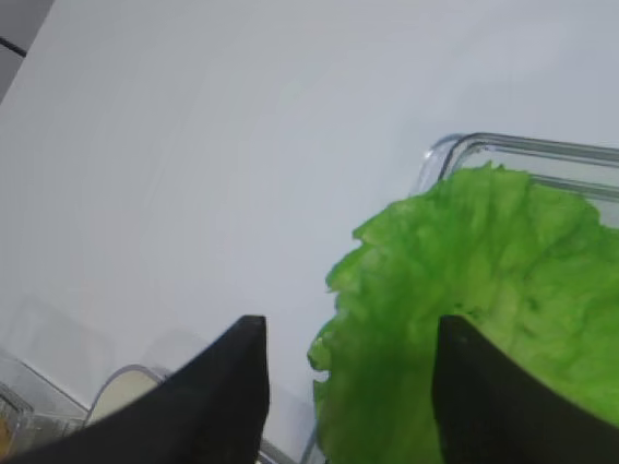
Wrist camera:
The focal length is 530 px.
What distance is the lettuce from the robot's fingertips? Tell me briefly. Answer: Distance from the fingertips to the lettuce: 7.7cm.
